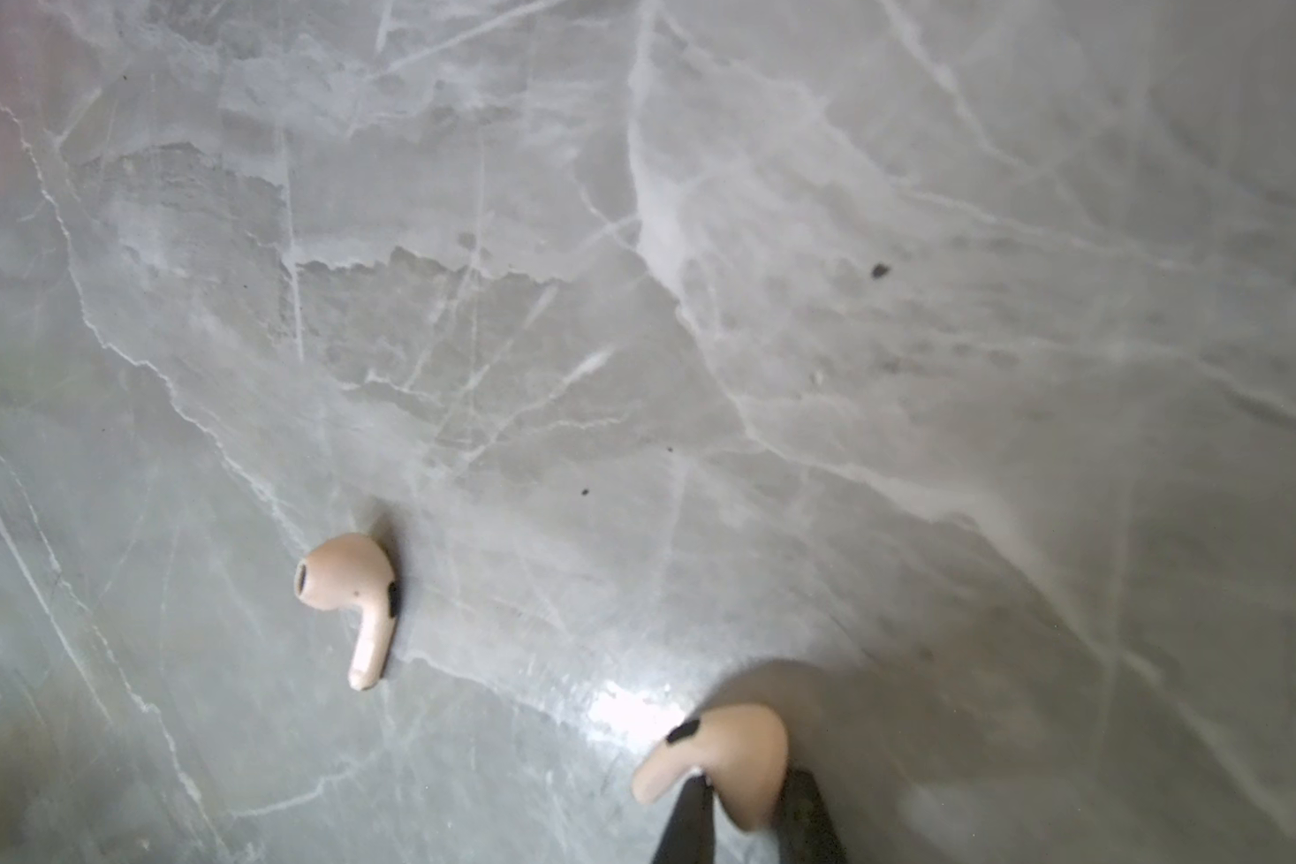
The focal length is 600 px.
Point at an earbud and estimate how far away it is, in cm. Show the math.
Location: (344, 577)
Endpoints: (322, 543), (386, 650)
Size in the image = √((386 - 322)² + (650 - 543)²) = 125 px
Actual size ≈ 2.6 cm
Distance = focal length × actual size / size in the image = 600 × 2.6 / 125 = 12.5 cm
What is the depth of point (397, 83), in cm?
12.5
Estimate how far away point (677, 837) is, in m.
0.080
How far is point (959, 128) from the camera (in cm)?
8.4
